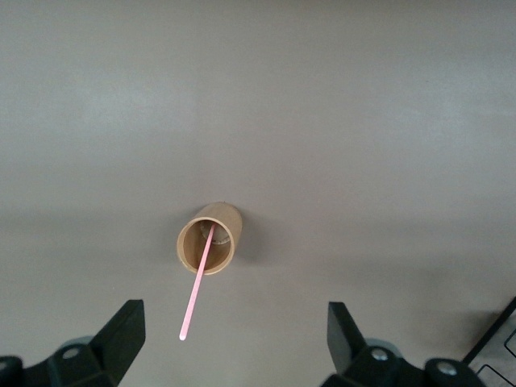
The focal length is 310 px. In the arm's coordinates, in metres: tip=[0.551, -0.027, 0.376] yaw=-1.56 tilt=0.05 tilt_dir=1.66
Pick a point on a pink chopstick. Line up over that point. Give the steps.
Pink chopstick: at (189, 314)
Spot straight below the gripper: (261, 203)
Error right in the image: about -0.080 m
Error up in the image: about -0.102 m
Image right, in the arm's axes = (cos(yaw), sin(yaw)) = (cos(-1.56), sin(-1.56)) = (0.011, -1.000)
Image up, in the arm's axes = (-sin(yaw), cos(yaw)) = (1.000, 0.011)
Move = error right * image right + error up * image up = -0.080 * (0.011, -1.000) + (-0.102) * (1.000, 0.011) = (-0.103, 0.079) m
Target = tip + move = (0.551, -0.027) + (-0.103, 0.079) = (0.448, 0.052) m
Length of the move = sqrt((-0.103)^2 + 0.079^2) = 0.130 m
Lined up already (within 0.02 m)? 0.130 >= 0.02, so no
